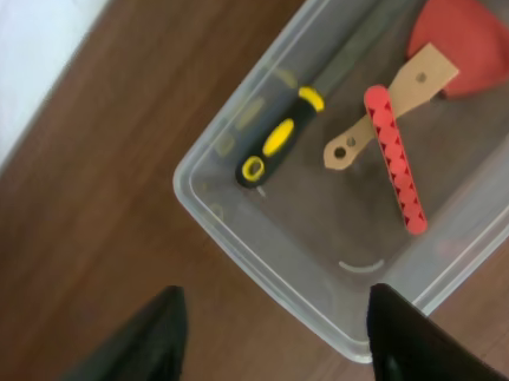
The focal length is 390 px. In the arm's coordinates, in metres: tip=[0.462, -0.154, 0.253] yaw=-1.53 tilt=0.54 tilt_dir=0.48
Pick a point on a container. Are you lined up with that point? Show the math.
Container: at (311, 232)
Spot straight below the gripper: (348, 214)
Error right in the picture ≈ -0.034 m
Error up in the picture ≈ -0.017 m
Picture right, in the arm's axes = (cos(yaw), sin(yaw)) = (cos(-1.53), sin(-1.53)) = (0.041, -0.999)
Picture up, in the arm's axes = (-sin(yaw), cos(yaw)) = (0.999, 0.041)
Move = error right × picture right + error up × picture up = -0.034 × (0.041, -0.999) + (-0.017) × (0.999, 0.041) = (-0.018, 0.033) m
New position = tip + move = (0.462, -0.154) + (-0.018, 0.033) = (0.444, -0.121) m
Distance to move = √((-0.018)² + 0.033²) = 0.038 m
Lined up (within 0.02 m)? 0.038 ≥ 0.02, so no
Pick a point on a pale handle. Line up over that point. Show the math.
Pale handle: at (429, 72)
Spot straight below the gripper: (348, 214)
Error right in the picture ≈ 0.065 m
Error up in the picture ≈ 0.119 m
Picture right, in the arm's axes = (cos(yaw), sin(yaw)) = (cos(-1.53), sin(-1.53)) = (0.041, -0.999)
Picture up, in the arm's axes = (-sin(yaw), cos(yaw)) = (0.999, 0.041)
Move = error right × picture right + error up × picture up = 0.065 × (0.041, -0.999) + 0.119 × (0.999, 0.041) = (0.122, -0.060) m
New position = tip + move = (0.462, -0.154) + (0.122, -0.060) = (0.584, -0.214) m
Distance to move = √(0.122² + (-0.060)²) = 0.136 m
Already lined up (within 0.02 m)? 0.136 ≥ 0.02, so no
